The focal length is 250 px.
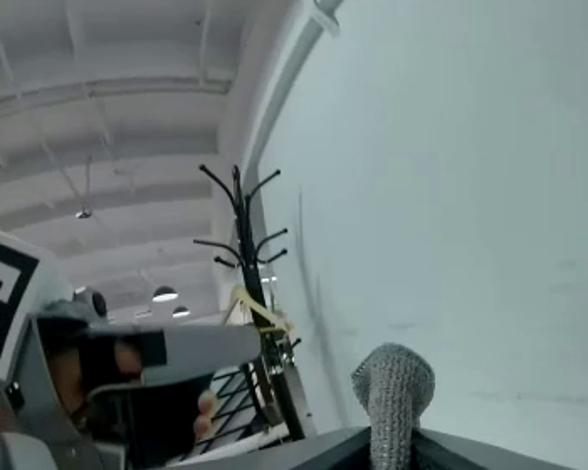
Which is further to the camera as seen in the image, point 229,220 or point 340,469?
point 229,220

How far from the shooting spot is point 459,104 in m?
0.391

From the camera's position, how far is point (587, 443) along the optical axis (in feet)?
0.363

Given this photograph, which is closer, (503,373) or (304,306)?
(503,373)

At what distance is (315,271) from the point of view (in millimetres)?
978

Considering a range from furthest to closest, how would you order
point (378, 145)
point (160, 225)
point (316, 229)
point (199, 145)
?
point (160, 225)
point (199, 145)
point (316, 229)
point (378, 145)

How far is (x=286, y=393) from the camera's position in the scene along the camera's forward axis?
80.3 centimetres

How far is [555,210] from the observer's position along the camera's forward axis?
0.230 metres

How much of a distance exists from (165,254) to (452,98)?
6.100 m

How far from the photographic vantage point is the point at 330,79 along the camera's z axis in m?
0.860

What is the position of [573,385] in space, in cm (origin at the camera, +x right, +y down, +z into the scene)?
(36.3, 18.4, 16.1)

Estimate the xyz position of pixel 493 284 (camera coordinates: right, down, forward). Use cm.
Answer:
(30.5, 6.4, 31.2)

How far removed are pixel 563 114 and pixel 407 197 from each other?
0.326 metres

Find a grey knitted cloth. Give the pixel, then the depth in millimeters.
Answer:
[392, 403], 77 millimeters

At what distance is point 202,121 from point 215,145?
15.82 inches

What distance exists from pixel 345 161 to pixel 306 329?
0.743m

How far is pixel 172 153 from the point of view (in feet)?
12.121

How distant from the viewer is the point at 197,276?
6035mm
